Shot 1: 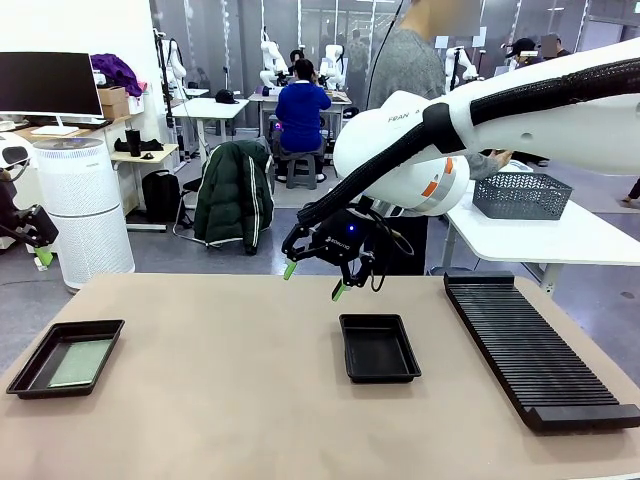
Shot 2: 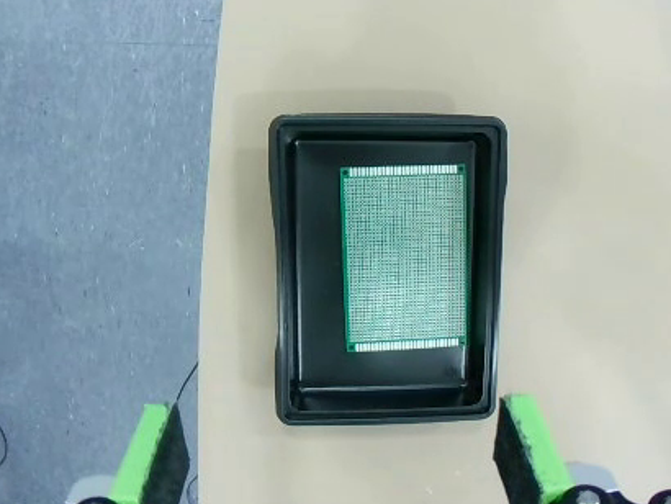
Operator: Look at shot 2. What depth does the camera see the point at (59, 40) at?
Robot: 115.7 cm
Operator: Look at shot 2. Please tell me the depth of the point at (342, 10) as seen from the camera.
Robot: 34.7 cm
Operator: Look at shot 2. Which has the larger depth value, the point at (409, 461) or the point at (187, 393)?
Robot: the point at (187, 393)
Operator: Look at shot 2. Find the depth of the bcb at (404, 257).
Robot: 37.1 cm
